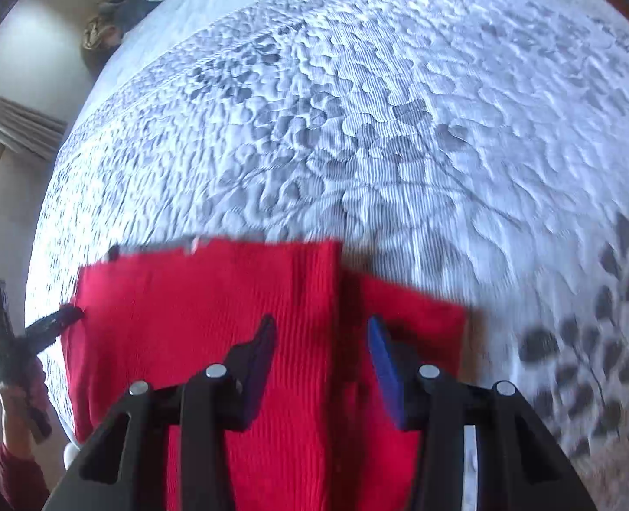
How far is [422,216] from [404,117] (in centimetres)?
7.5

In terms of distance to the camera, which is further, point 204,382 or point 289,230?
point 289,230

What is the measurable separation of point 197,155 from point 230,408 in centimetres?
25.2

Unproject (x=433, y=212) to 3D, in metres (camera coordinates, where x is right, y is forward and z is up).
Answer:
(0.064, 0.133, 0.024)

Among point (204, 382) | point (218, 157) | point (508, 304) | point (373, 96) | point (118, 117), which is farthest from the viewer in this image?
point (118, 117)

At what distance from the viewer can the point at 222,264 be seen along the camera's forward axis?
0.580 ft

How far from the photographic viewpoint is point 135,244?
0.246 metres

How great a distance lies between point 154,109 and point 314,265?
39.5 centimetres

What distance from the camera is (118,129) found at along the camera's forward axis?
1.174 feet

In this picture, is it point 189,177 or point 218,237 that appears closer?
point 218,237

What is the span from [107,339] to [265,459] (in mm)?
208

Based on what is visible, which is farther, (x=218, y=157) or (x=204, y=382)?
(x=218, y=157)

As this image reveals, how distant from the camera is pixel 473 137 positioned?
0.425 feet

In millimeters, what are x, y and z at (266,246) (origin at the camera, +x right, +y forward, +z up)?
(-30, 166, 6)

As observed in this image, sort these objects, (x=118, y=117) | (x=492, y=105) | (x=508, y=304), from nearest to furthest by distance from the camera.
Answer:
(x=508, y=304), (x=492, y=105), (x=118, y=117)

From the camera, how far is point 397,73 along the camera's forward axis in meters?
0.165

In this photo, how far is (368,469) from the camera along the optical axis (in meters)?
0.099

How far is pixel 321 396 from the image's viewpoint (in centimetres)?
11.5

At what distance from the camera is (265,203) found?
0.621 ft

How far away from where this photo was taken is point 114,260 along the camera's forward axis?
245 mm

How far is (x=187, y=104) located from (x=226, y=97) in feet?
0.268

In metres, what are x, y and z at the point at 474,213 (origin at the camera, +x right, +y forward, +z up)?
(0.085, 0.123, 0.023)

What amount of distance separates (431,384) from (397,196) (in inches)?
4.20
